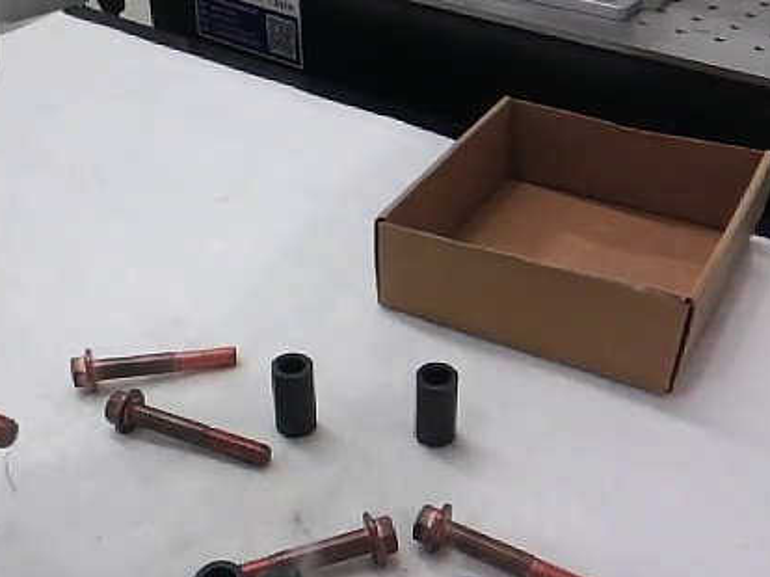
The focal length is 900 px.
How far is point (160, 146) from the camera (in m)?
0.57
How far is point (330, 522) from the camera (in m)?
0.34
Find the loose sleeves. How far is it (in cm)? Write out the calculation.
Pixel: (292, 391)
Endpoints: (291, 352), (296, 438)
Apparent size = sqrt((296 - 291)^2 + (438 - 352)^2) = 86 px
Real size: about 3.5 cm
Distance from the camera = focal length * real size / apparent size = 900 * 3.5 / 86 = 36.6 cm
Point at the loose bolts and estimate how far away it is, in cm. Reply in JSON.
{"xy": [510, 557], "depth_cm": 32.2}
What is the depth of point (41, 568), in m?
0.33
